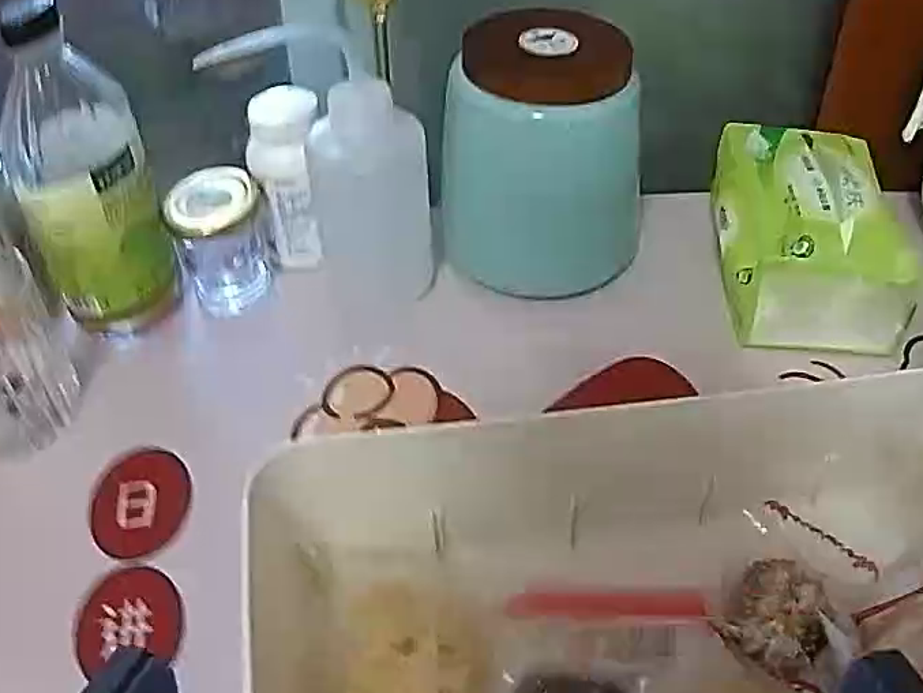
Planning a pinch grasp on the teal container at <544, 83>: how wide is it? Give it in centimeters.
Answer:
roughly 10.1 cm
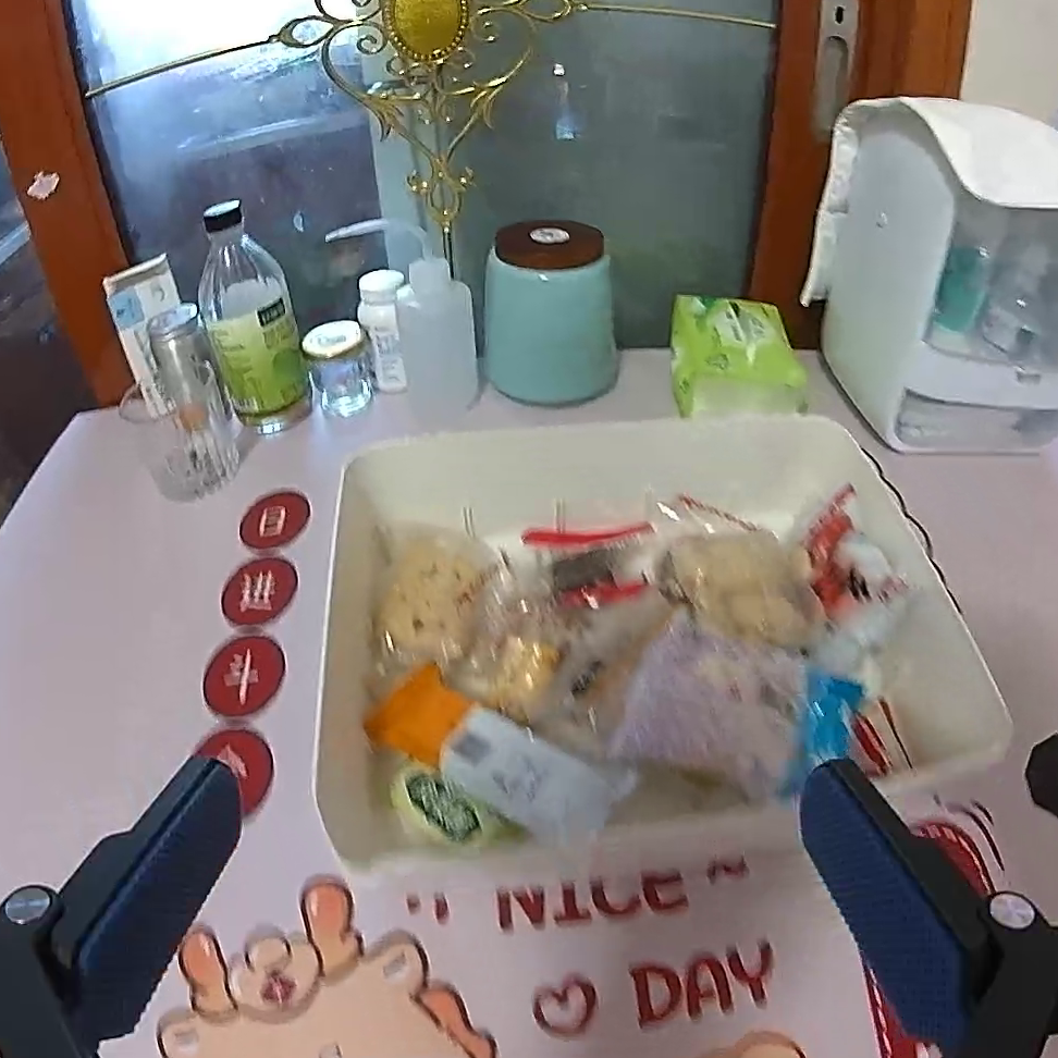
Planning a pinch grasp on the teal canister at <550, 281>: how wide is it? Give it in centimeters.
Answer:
roughly 10.3 cm
